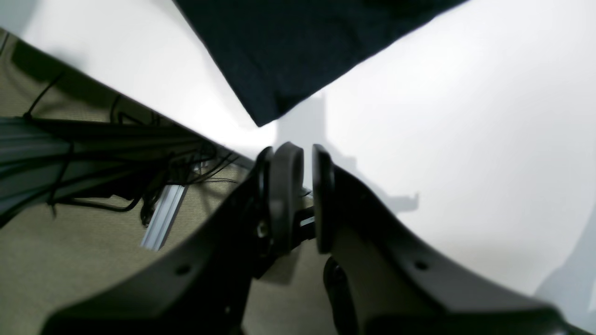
Prompt: What distance separates pixel (99, 148) from the camera? Round it. Tell me briefly.
Response: Roughly 0.29 m.

Prompt: how far between pixel (73, 169) and pixel (152, 137)
Round it. Tell me briefly.
Response: Close to 0.16 m.

Prompt: dist pixel (278, 90) to pixel (212, 19)? Round it. Tell me briefly.
Response: About 0.07 m.

Prompt: Distance from camera: which is greater, pixel (138, 257) or pixel (212, 19)? Answer in a sentence.
Response: The farther one is pixel (138, 257).

Prompt: I want to know how far pixel (152, 137) is from the camera. Round it. Answer in a sentence.
Response: The depth is 0.41 m.

Prompt: Could you tell me how far apart pixel (138, 257) and pixel (99, 148) really are? Round it. Answer in a sentence.
Response: It's about 0.82 m.

Prompt: When you look at this picture and think about how far things are from the camera, which would you say is nearer, pixel (278, 90) or pixel (47, 127)? Answer in a sentence.
Response: Pixel (278, 90) is closest.

Prompt: Please tell me the depth of pixel (73, 169) as seen from the camera. Round it. Tell me briefly.
Response: About 0.26 m.

